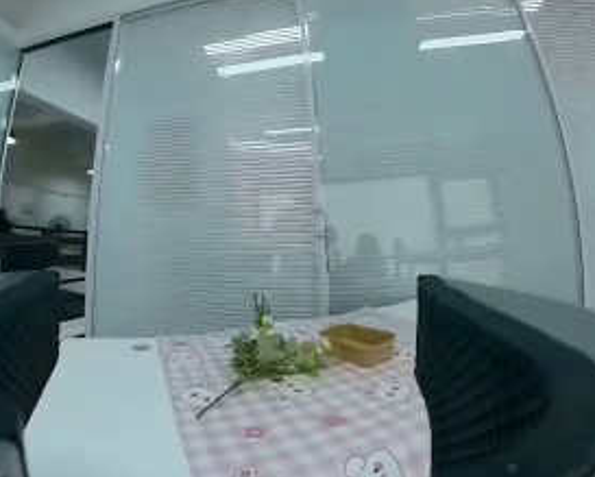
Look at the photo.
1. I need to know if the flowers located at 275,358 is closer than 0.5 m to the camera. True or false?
false
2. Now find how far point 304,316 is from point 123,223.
0.92 m
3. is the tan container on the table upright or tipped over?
upright
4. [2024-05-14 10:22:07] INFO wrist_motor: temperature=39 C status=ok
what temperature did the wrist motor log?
the wrist motor logged 39 c.
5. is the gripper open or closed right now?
it's open
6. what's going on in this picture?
a gripper with black fingers is facing a table with a checked cloth, a leafy artificial-looking sprig and a small tan container, with glass panels and blinds behind.
